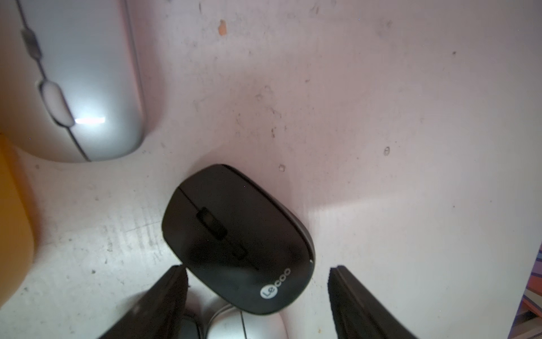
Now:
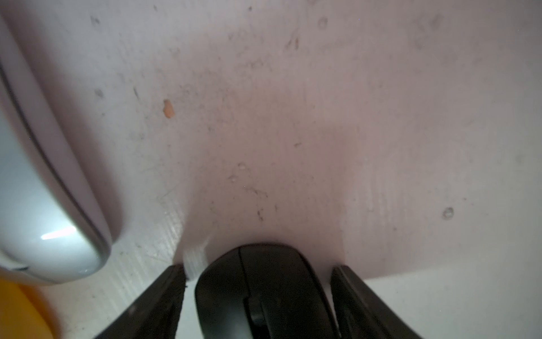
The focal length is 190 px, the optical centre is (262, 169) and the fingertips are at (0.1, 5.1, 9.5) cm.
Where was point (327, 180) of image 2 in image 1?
[322, 112]
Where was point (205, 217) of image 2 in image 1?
[231, 127]
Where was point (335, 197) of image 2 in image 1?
[325, 127]
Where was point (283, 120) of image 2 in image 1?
[301, 60]
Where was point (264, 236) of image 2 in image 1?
[272, 151]
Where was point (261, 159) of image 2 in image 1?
[282, 86]
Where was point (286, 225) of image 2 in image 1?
[290, 144]
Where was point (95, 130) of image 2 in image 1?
[155, 28]
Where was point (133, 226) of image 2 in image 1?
[164, 125]
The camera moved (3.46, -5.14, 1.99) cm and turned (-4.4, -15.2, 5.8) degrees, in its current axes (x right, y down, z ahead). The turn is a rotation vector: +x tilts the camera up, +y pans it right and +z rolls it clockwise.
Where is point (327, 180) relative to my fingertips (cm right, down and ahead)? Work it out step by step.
Match in image 1: (322, 112)
Lens distortion: small
With the camera's turn undone = (322, 112) rotated by (4.4, 15.2, -5.8) degrees = (379, 77)
Disparity in y = 77 - 180 = -103 px
Pixels from centre = 77 - 169 = -92 px
Depth = (focal length * move down - pixels from centre * move ahead) / disparity = (190 * (-5.14) - (-92) * 1.99) / (-103) = (-976.6 - (-183.08)) / (-103) = -793.52 / (-103) = 7.7 cm
Right of the camera = (x - centre x) * depth / focal length = (327 - 262) * 7.7 / 190 = 2.6 cm
Down from the camera = (y - centre y) * depth / focal length = (180 - 169) * 7.7 / 190 = 0.4 cm
From the fingertips = (right, down, depth) - fingertips = (2.6, 0.4, 7.7) - (0.1, 5.1, 9.5) = (2.5, -4.7, -1.8) cm
Between the fingers? no
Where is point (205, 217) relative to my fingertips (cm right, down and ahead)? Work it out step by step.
Match in image 1: (231, 127)
Lens distortion: small
With the camera's turn undone = (231, 127) rotated by (4.4, 15.2, -5.8) degrees = (277, 113)
Disparity in y = 113 - 217 = -104 px
Pixels from centre = 113 - 169 = -56 px
Depth = (focal length * move down - pixels from centre * move ahead) / disparity = (190 * (-5.14) - (-56) * 1.99) / (-104) = (-976.6 - (-111.44)) / (-104) = -865.16 / (-104) = 8.3 cm
Right of the camera = (x - centre x) * depth / focal length = (205 - 262) * 8.3 / 190 = -2.5 cm
Down from the camera = (y - centre y) * depth / focal length = (217 - 169) * 8.3 / 190 = 2.1 cm
From the fingertips = (right, down, depth) - fingertips = (-2.5, 2.1, 8.3) - (0.1, 5.1, 9.5) = (-2.6, -3.0, -1.2) cm
Between the fingers? no
